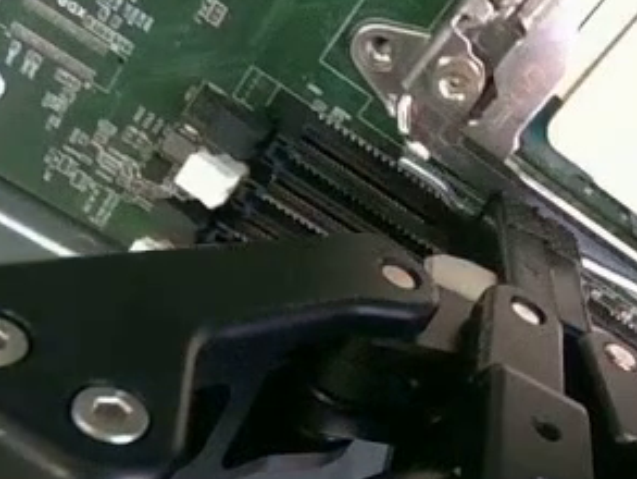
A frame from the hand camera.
greater camera distance (point [568, 349], point [627, 318]):
Point [627, 318].
point [609, 247] depth from viewpoint:
15.7cm.
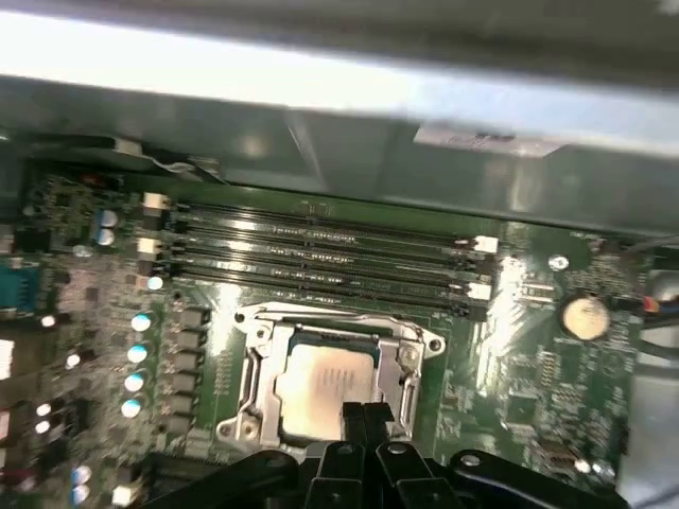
greater camera distance (point [535, 494], point [21, 189]):
Point [21, 189].
point [151, 247] depth from viewpoint:
18.7cm.
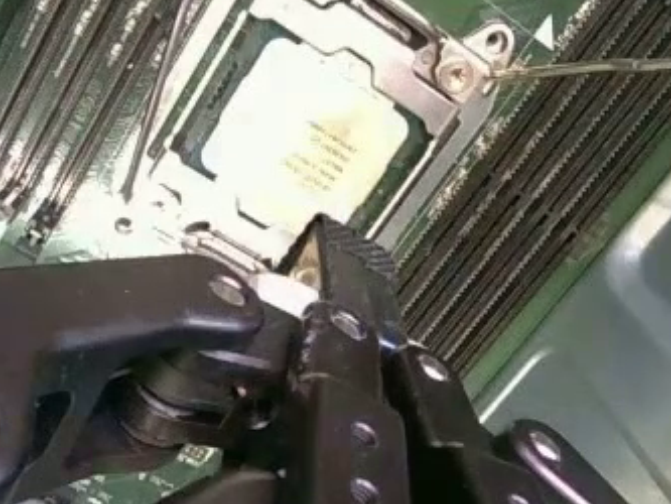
greater camera distance (point [520, 194], point [408, 361]):
Point [520, 194].
point [621, 390] depth from viewpoint:
20.2cm.
